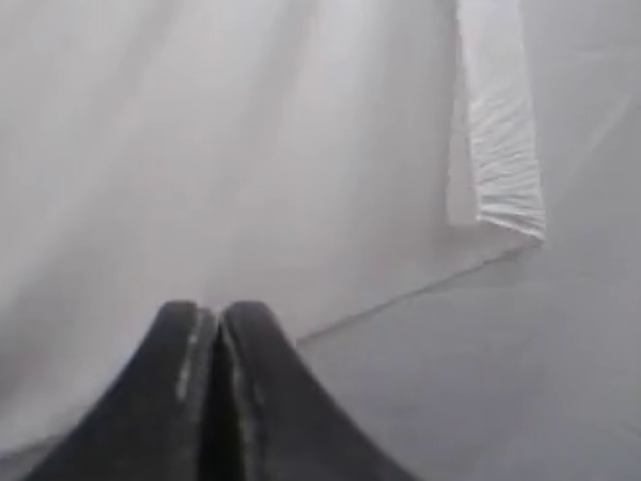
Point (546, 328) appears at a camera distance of 44 inches.
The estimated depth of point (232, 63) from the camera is 43 inches.
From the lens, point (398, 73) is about 42 inches away.
